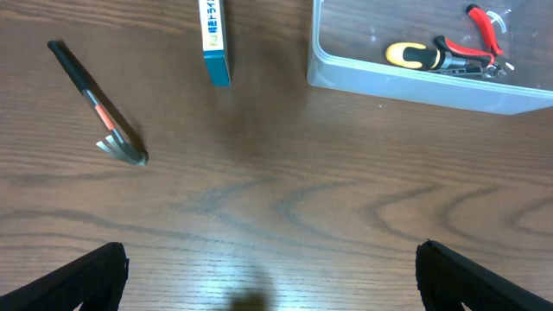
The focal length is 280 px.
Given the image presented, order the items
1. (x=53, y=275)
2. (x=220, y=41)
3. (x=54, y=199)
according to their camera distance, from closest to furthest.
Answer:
(x=53, y=275) < (x=220, y=41) < (x=54, y=199)

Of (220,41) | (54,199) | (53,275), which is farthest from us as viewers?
(54,199)

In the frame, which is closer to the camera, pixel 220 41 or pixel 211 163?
pixel 220 41

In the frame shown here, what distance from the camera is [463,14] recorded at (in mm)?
400

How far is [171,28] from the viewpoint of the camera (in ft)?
1.175

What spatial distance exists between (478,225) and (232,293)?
0.325 meters

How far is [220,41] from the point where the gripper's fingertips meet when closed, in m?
0.244

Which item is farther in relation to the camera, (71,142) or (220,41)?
(71,142)

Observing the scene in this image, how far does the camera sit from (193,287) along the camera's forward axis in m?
0.321

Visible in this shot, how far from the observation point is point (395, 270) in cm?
34.6

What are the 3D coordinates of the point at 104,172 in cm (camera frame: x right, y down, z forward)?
(-20.4, 2.0, 32.8)

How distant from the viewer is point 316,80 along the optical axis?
0.347m

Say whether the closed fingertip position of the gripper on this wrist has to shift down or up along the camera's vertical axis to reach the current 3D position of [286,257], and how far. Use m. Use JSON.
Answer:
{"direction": "down", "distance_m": 0.089}

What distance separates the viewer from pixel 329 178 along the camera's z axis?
353 millimetres

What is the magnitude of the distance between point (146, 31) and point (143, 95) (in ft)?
0.277

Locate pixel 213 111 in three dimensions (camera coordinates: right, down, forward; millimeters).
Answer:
(-81, -54, 350)

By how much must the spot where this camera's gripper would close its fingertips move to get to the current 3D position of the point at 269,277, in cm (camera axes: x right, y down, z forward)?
(-1.0, 11.1, 23.6)

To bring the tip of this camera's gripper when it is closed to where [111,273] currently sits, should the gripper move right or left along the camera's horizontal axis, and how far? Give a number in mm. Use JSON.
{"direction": "left", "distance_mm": 50}

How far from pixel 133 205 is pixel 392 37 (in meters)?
0.398

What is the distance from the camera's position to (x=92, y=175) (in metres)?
0.326

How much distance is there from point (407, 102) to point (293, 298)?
290 mm

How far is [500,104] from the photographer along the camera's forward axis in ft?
1.113

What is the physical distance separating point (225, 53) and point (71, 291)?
0.265 metres

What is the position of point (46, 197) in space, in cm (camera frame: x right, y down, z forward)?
(-26.6, 4.8, 31.8)

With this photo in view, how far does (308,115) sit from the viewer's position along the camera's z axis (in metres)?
0.361

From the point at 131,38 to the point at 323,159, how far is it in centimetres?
28.6
